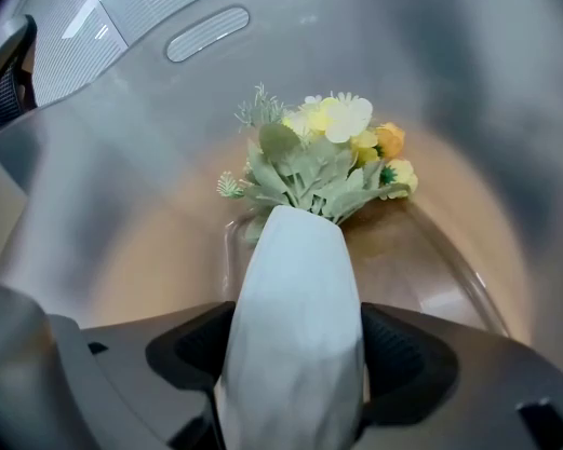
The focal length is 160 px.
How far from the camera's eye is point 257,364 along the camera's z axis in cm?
5.8

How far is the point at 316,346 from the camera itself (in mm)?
60

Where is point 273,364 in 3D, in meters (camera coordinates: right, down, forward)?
(-0.005, 0.059, 0.057)

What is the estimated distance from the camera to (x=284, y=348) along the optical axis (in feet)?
0.198

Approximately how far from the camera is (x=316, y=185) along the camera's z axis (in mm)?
114

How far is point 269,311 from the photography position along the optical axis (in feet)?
0.226

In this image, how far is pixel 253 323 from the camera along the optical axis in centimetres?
6.8

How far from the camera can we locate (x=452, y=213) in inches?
5.89

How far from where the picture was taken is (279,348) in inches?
2.39

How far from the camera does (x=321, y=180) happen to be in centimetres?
11.4
